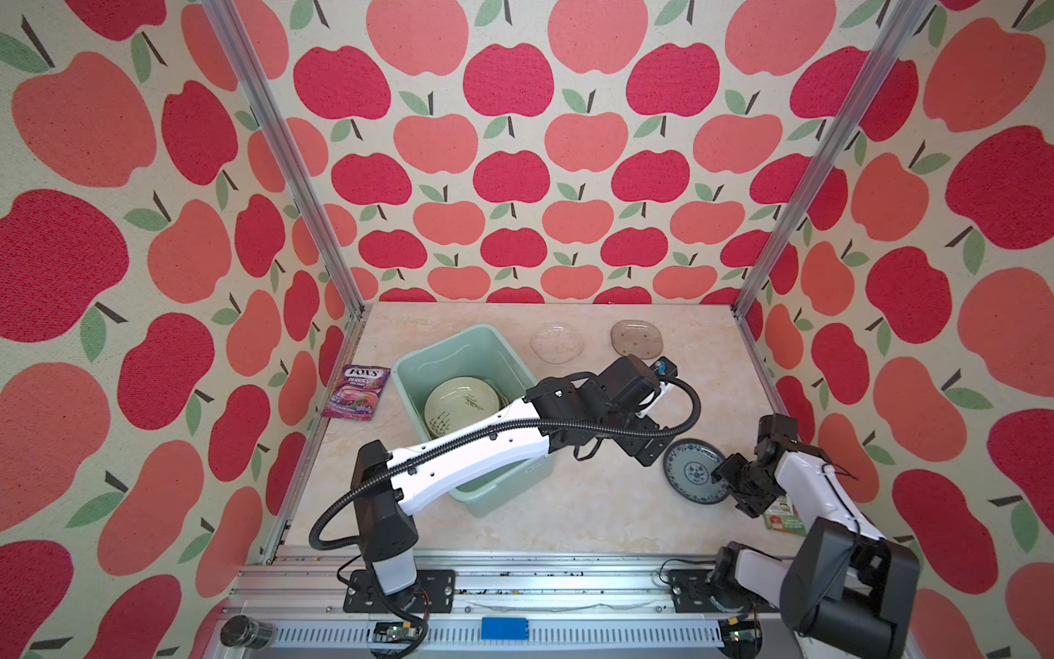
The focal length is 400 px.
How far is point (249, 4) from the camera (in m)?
0.719
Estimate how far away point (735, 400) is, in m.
1.030
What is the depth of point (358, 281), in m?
1.205
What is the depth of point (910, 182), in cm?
71.3
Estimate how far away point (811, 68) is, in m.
0.798
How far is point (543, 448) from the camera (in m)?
0.473
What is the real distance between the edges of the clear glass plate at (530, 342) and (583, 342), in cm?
15.3
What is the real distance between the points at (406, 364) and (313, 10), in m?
0.678
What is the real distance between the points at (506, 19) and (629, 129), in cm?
33.1
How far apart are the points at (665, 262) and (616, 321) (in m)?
0.217
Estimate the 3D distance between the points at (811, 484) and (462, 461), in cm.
45.9
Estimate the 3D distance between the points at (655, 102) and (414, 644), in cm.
114.5
